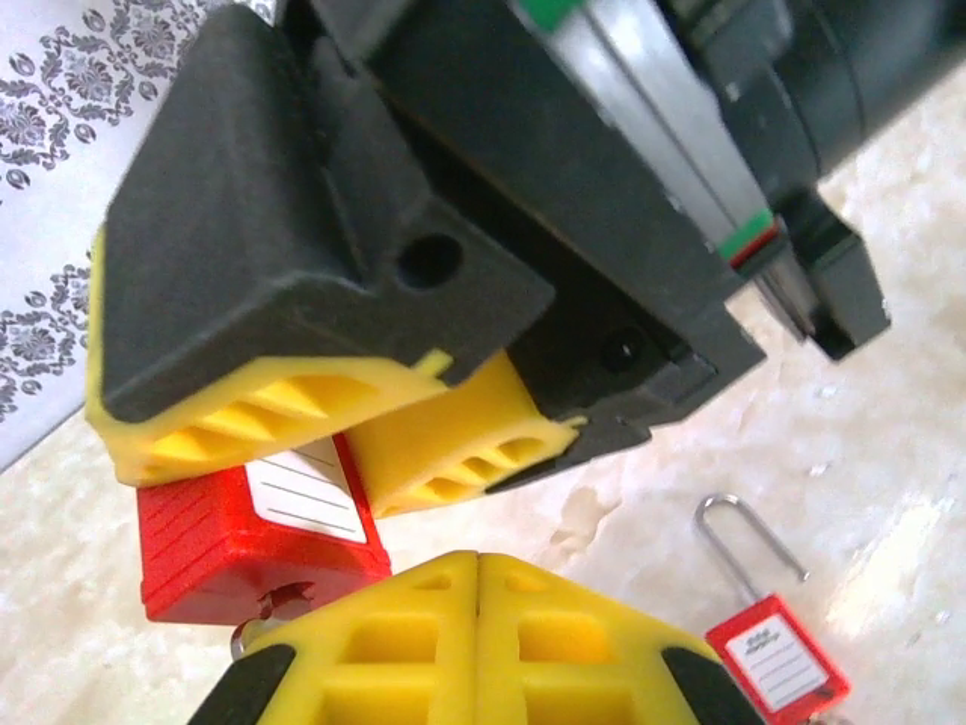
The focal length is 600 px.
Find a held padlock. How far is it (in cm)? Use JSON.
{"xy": [228, 535], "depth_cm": 8.3}
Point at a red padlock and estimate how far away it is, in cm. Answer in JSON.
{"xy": [773, 654], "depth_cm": 25.4}
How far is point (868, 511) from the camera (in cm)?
29.6
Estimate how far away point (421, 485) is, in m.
0.114
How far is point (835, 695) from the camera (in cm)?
23.9
